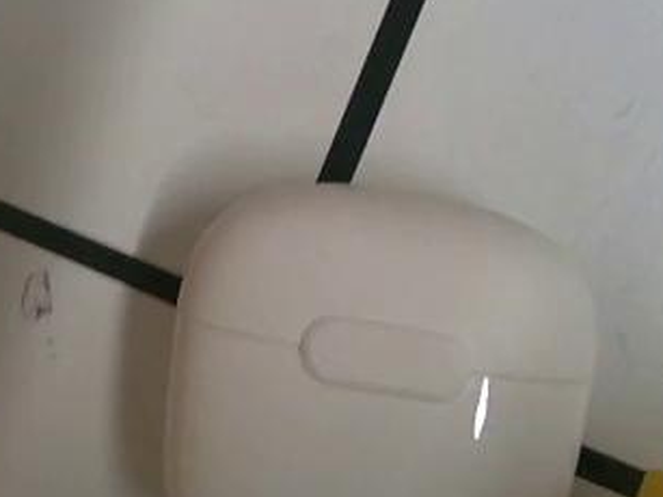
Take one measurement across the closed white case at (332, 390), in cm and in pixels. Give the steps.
True span: about 4.5 cm
Edge pixels: (171, 363), (582, 432)
Span in the image = sqrt((582 - 171)^2 + (432 - 363)^2) = 417 px
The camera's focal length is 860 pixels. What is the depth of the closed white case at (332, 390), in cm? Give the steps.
Depth = focal length * true span / span in the image = 860 * 4.5 / 417 = 9.3 cm
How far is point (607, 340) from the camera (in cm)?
10.3
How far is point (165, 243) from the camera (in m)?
0.109
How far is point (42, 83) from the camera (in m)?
0.110
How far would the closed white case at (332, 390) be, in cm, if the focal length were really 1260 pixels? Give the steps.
Depth = focal length * true span / span in the image = 1260 * 4.5 / 417 = 13.6 cm
